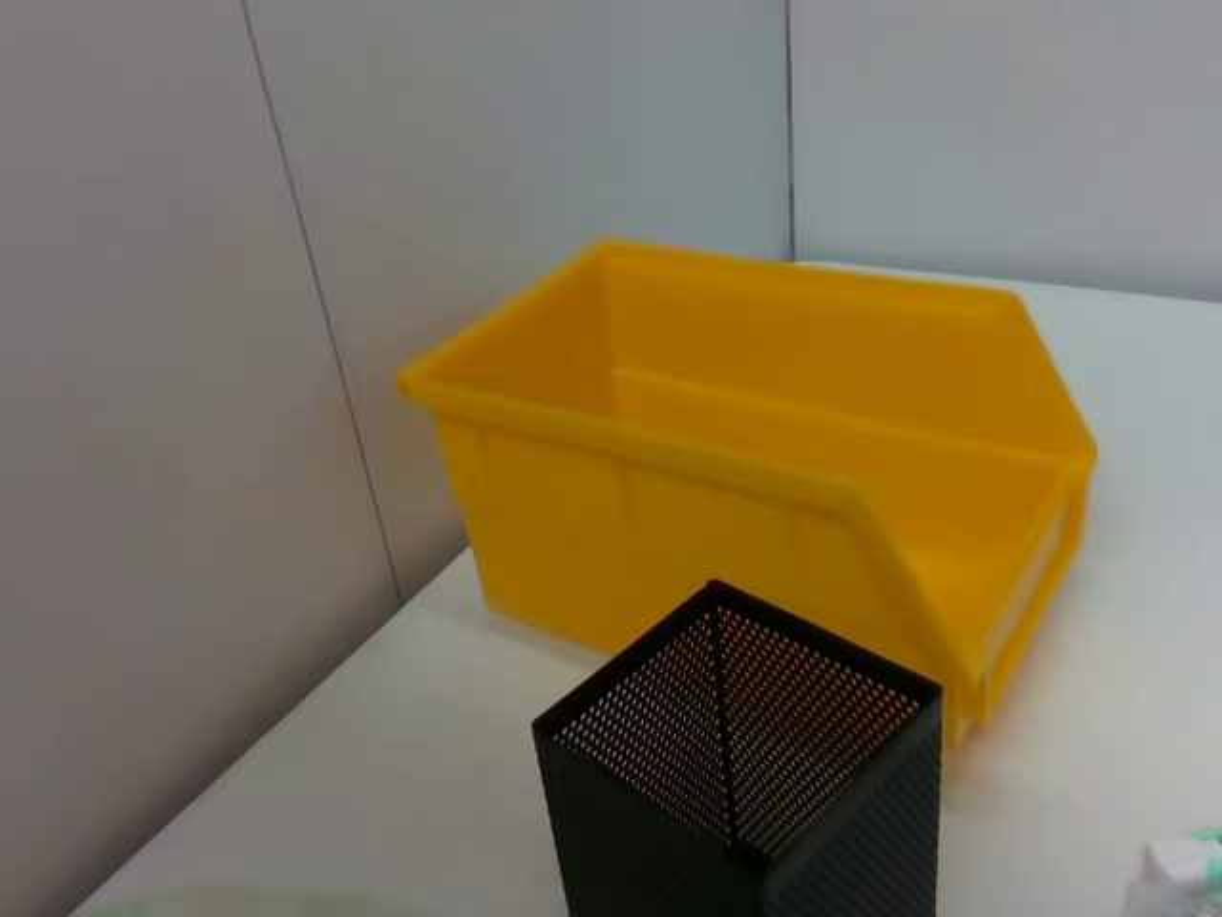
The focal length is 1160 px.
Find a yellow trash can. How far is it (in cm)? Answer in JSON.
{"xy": [850, 447], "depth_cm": 48.2}
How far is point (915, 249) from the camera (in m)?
0.76
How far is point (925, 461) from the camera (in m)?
0.47
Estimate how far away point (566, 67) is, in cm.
54.6
